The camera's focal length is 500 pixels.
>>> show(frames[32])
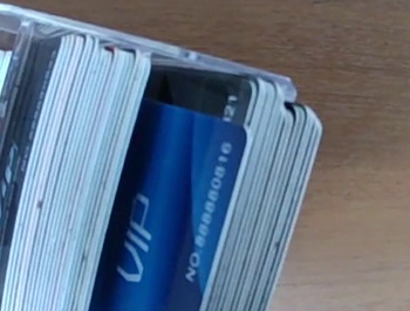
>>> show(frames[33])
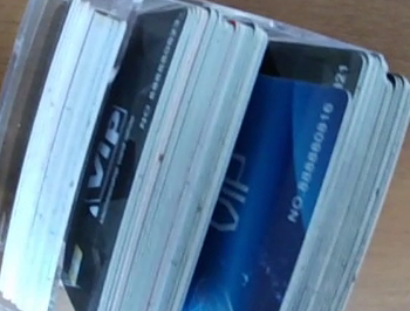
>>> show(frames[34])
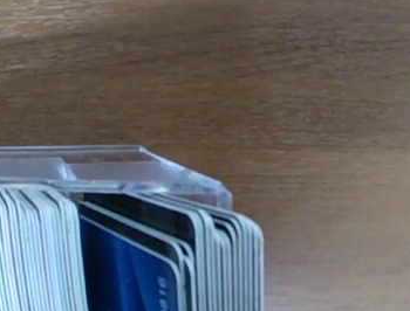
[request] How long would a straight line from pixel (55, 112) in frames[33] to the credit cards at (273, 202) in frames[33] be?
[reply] 0.061 m
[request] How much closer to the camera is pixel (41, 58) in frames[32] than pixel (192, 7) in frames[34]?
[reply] 0.051 m
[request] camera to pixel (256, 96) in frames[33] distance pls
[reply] 0.121 m
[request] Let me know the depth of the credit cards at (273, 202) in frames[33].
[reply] 0.112 m
